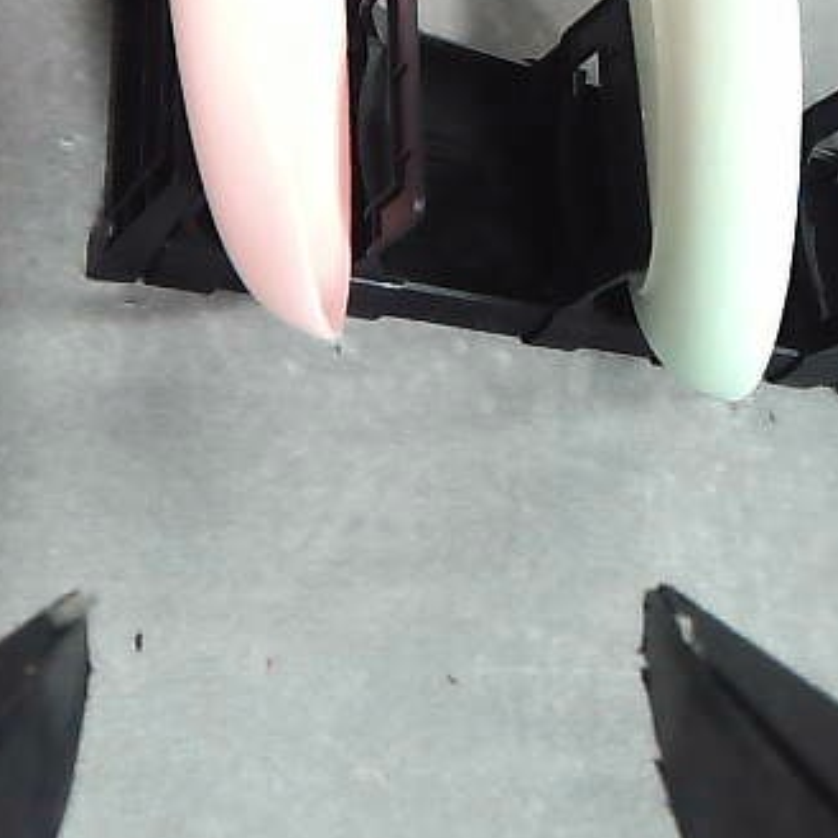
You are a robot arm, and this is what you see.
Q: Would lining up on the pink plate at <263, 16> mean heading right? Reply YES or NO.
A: NO
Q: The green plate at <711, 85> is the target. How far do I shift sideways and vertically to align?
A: 9.4 cm to the right and 2.7 cm up to line up with the green plate at <711, 85>.
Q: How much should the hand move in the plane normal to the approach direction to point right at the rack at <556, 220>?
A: The sideways and vertical offset from the gripper's axis to the rack at <556, 220> is 7.2 cm to the right and 3.9 cm down.
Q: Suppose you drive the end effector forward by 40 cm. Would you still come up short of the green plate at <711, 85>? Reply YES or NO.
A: NO
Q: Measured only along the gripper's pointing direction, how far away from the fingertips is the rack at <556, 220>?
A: It's 33.4 cm.
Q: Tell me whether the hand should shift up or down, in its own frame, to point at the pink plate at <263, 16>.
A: In the gripper's own frame, pointing straight at the pink plate at <263, 16> requires the gripper to move up.
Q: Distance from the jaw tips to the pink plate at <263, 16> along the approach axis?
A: Around 15.6 cm forward.
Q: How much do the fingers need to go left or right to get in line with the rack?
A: About 7.2 cm to the right.
